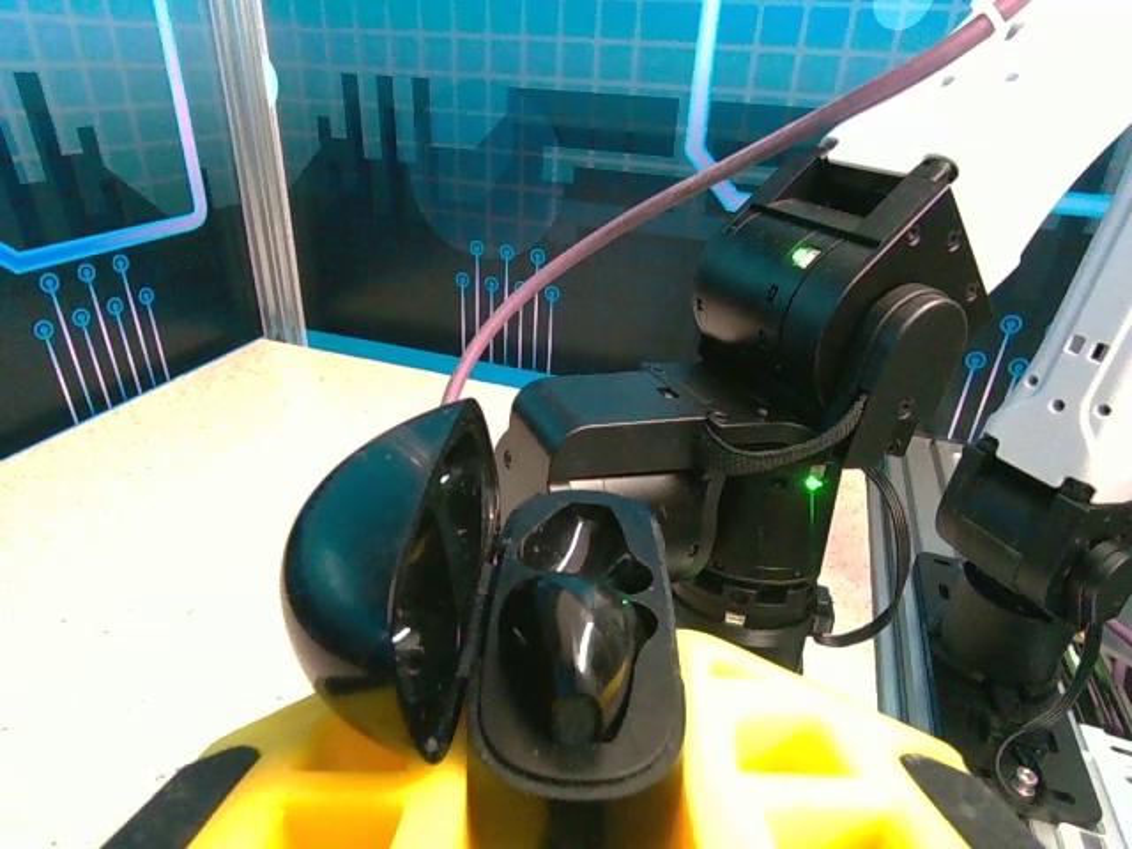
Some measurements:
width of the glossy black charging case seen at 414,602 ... 4.0 cm
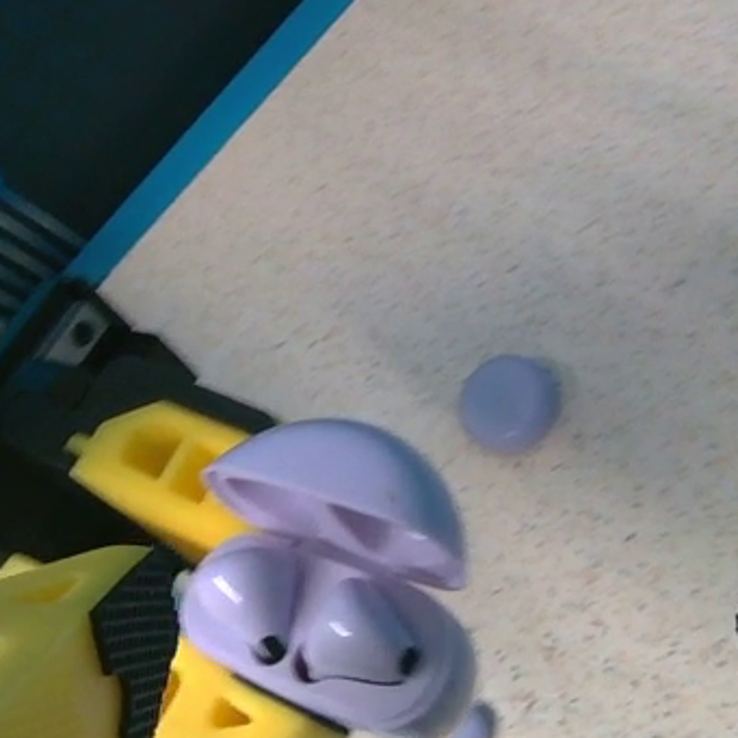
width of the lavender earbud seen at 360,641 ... 1.5 cm
